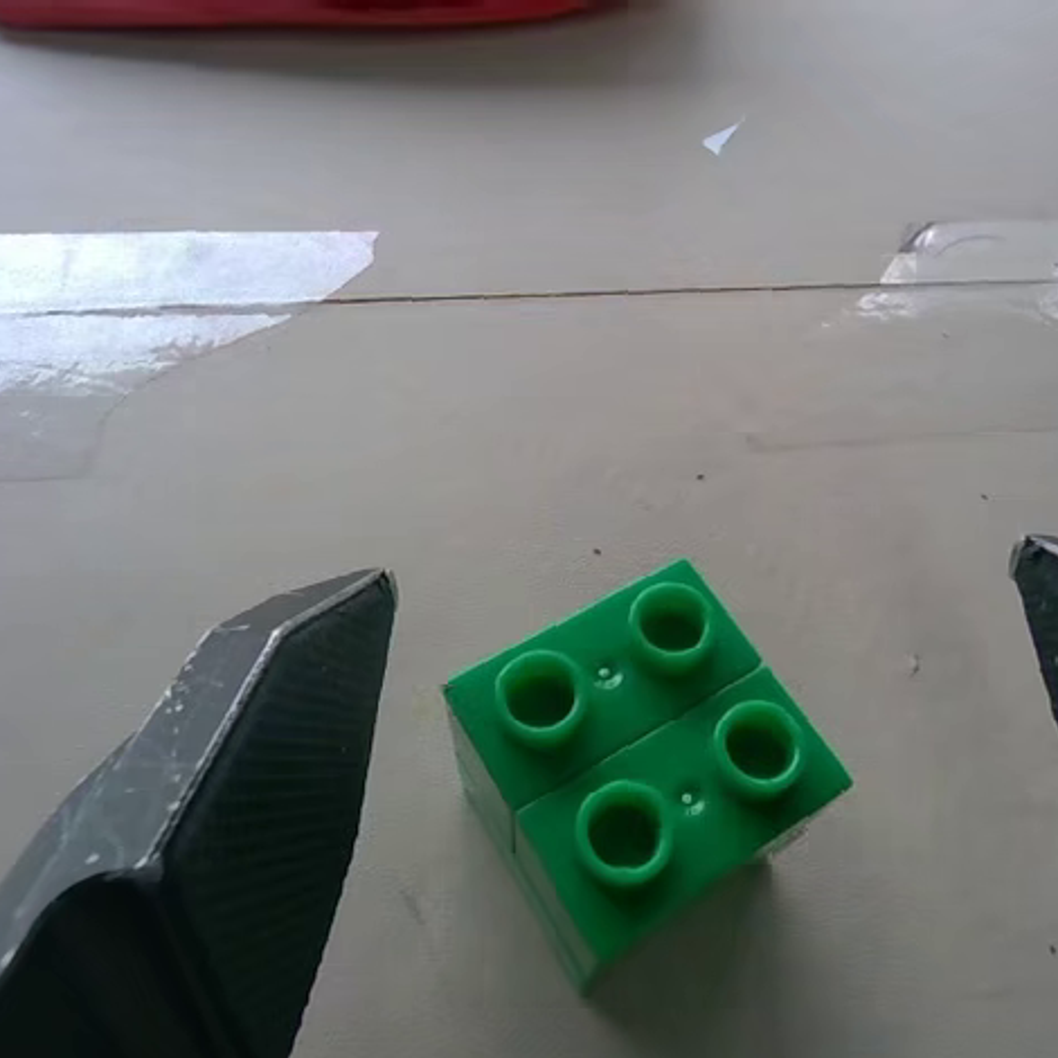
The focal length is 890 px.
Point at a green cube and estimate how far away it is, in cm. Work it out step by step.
Pixel: (635, 755)
Endpoints: (536, 636), (715, 884)
Size in pixels = √((715 − 536)² + (884 − 636)²) = 306 px
Physical size ≈ 3.3 cm
Depth = focal length × physical size / size in pixels = 890 × 3.3 / 306 = 9.6 cm
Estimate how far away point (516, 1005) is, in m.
0.110
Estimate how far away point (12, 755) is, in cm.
12.2
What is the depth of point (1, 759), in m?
0.122
